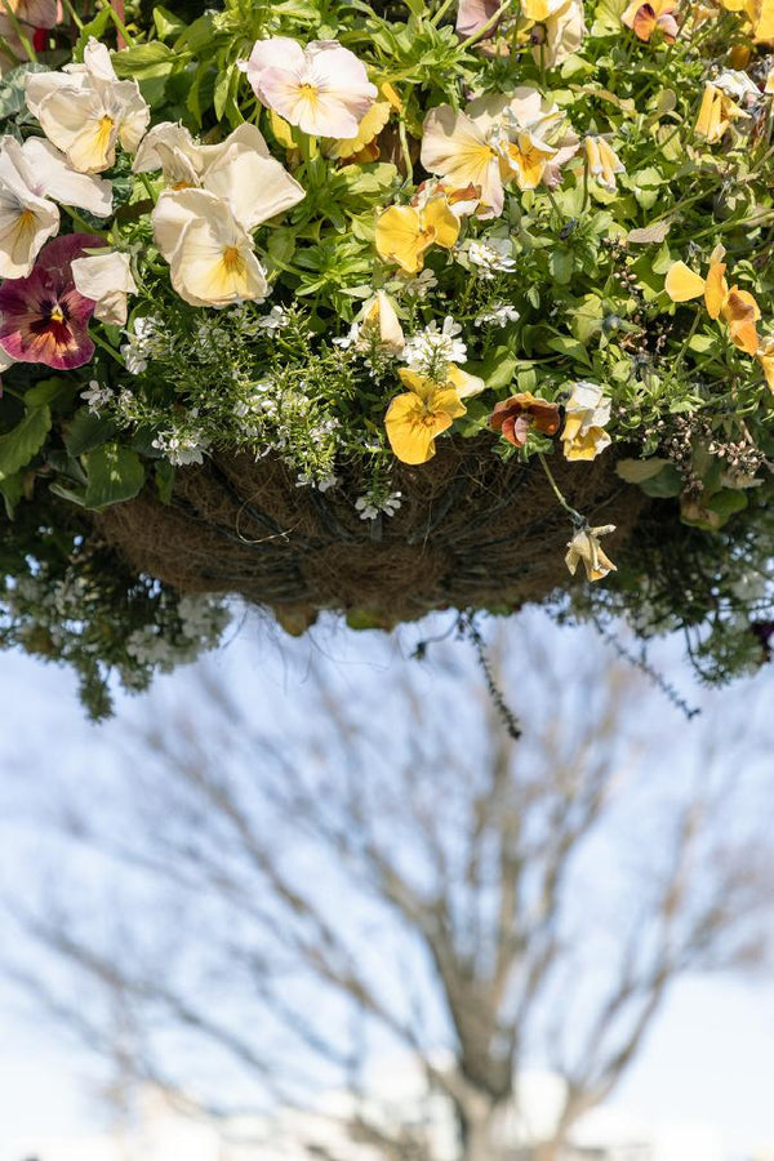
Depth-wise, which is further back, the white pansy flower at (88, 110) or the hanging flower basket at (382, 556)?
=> The hanging flower basket, I'd say.
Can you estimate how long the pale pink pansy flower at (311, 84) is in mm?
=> close to 63 mm
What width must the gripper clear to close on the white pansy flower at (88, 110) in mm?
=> I'd say 61 mm.
